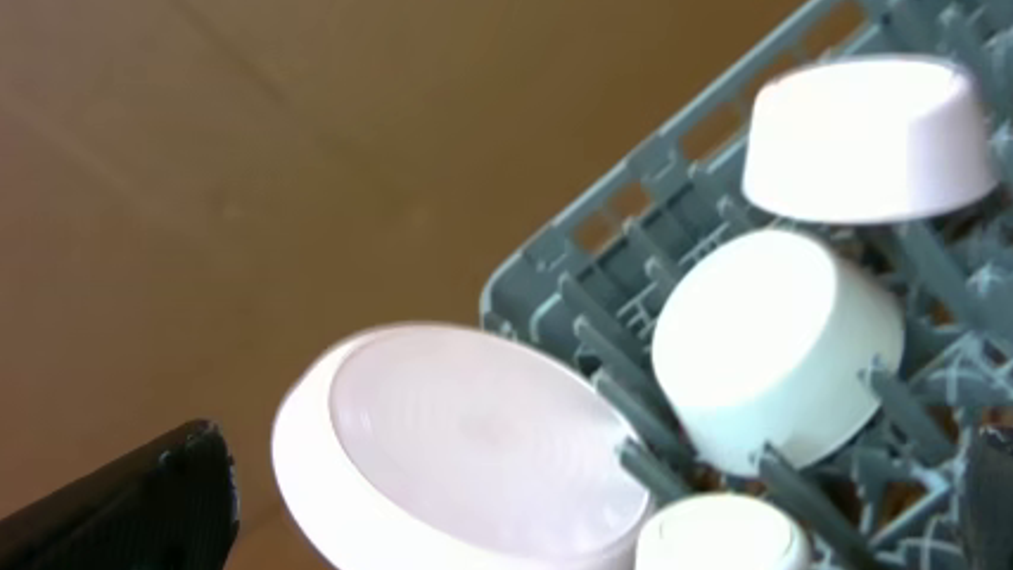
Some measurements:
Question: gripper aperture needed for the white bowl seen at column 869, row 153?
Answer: About 10.3 centimetres across.

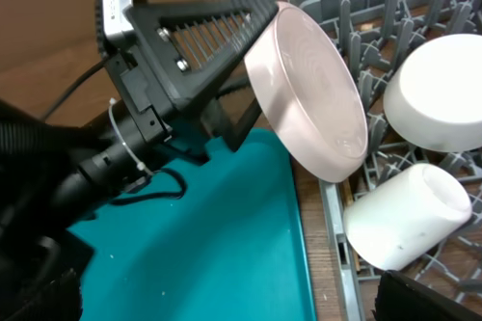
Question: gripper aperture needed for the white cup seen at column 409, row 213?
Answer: About 6.4 centimetres across.

